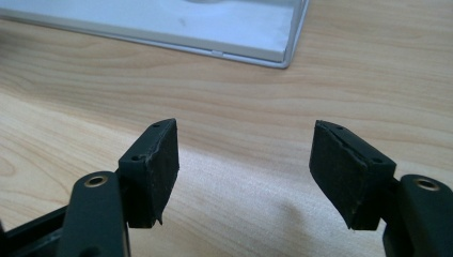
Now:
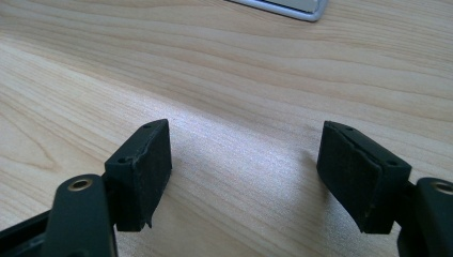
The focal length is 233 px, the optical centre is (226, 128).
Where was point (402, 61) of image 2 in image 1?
[358, 95]
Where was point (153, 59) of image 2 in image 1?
[153, 108]
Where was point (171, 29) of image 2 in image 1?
[168, 83]
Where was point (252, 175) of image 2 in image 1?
[237, 197]
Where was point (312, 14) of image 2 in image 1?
[281, 63]
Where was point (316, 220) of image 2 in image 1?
[293, 231]
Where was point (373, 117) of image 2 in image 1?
hidden
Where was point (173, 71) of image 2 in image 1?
[170, 116]
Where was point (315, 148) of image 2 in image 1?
[289, 171]
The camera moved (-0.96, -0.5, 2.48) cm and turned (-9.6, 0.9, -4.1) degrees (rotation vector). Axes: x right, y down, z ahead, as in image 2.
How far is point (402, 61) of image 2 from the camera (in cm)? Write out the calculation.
Same point in image 1: (358, 95)
Lens distortion: small
Corrected for the turn = (358, 95) rotated by (9.6, -0.9, 4.1) degrees = (361, 64)
Shift in x = 361 - 402 = -41 px
Pixels from centre = 361 - 226 = 135 px
Depth = (focal length × move right - pixels from centre × move ahead) / shift = (233 × (-0.96) - 135 × 2.48) / (-41) = (-223.68 - 334.8) / (-41) = -558.48 / (-41) = 13.6 cm
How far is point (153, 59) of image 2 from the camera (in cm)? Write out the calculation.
Same point in image 1: (153, 108)
Lens distortion: small
Corrected for the turn = (153, 108) rotated by (9.6, -0.9, 4.1) degrees = (150, 62)
Shift in x = 150 - 153 = -3 px, too small to triangulate
Depth ≈ 13.6 cm
